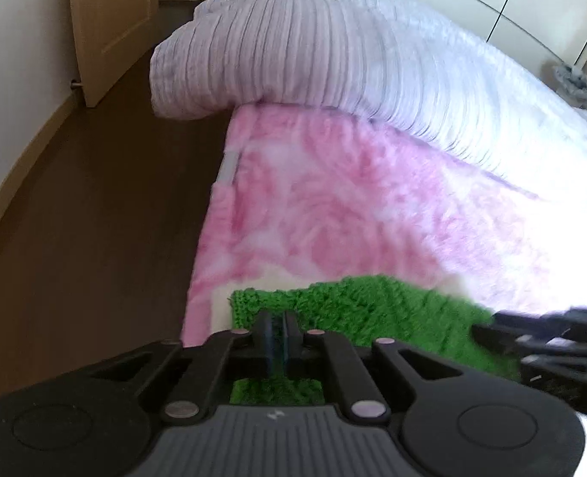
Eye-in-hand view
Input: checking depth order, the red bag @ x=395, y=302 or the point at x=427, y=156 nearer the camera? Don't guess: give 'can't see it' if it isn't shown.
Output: can't see it
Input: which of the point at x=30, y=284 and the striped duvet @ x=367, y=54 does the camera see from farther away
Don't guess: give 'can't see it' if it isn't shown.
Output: The point at x=30, y=284
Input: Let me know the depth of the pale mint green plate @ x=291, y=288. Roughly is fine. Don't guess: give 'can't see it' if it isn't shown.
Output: can't see it
